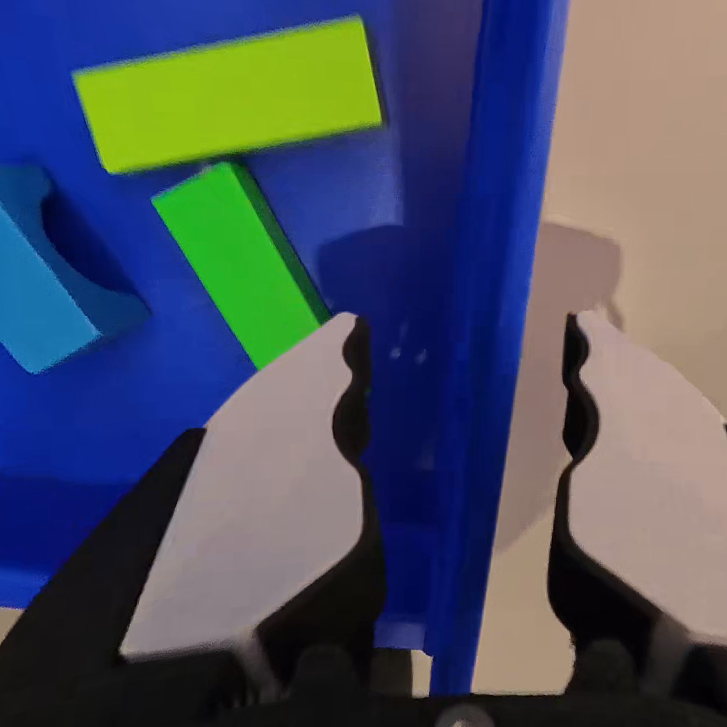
Q: Would you say the point at (469, 525) lies more than 30 cm from where the camera is?
(a) No
(b) Yes
A: a
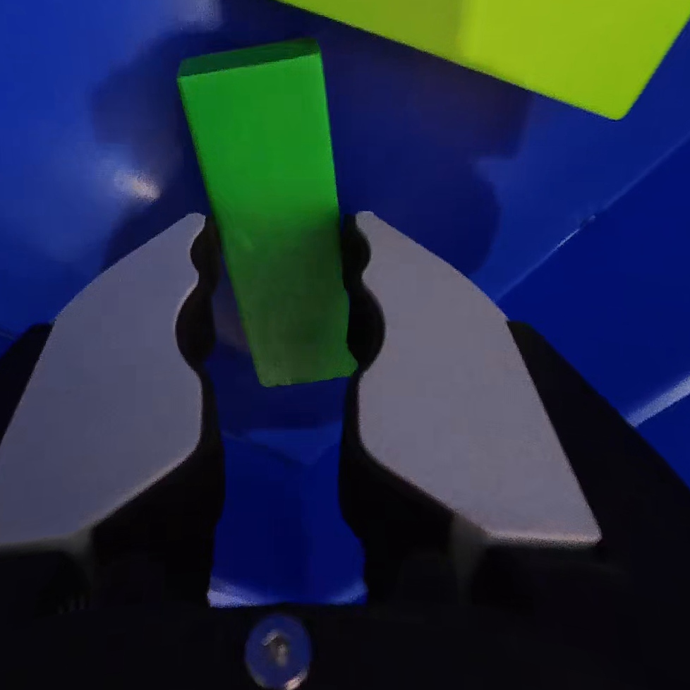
Q: Would you say the point at (90, 166) lies more than 6.2 cm from where the camera is?
(a) Yes
(b) No
A: a
